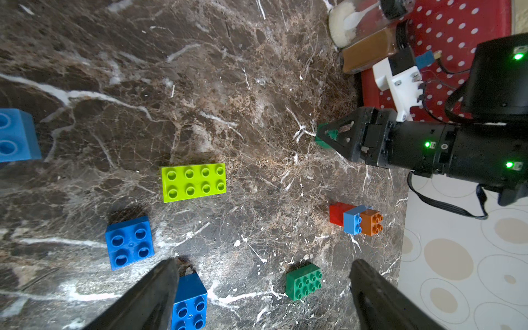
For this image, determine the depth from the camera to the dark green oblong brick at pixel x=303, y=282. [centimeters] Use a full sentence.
The dark green oblong brick at pixel x=303, y=282 lies at roughly 29.3 cm from the camera.
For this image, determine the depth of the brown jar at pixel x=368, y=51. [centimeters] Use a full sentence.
The brown jar at pixel x=368, y=51 lies at roughly 31.8 cm from the camera.
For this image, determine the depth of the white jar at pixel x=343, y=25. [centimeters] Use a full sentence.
The white jar at pixel x=343, y=25 lies at roughly 32.1 cm from the camera.
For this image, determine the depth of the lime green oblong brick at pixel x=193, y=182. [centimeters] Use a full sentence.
The lime green oblong brick at pixel x=193, y=182 lies at roughly 18.7 cm from the camera.
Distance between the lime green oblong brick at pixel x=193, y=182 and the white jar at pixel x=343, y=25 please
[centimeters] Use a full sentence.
Between the lime green oblong brick at pixel x=193, y=182 and the white jar at pixel x=343, y=25, the distance is 34.8 cm.
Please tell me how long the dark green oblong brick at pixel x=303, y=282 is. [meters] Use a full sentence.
The actual length of the dark green oblong brick at pixel x=303, y=282 is close to 0.067 m.
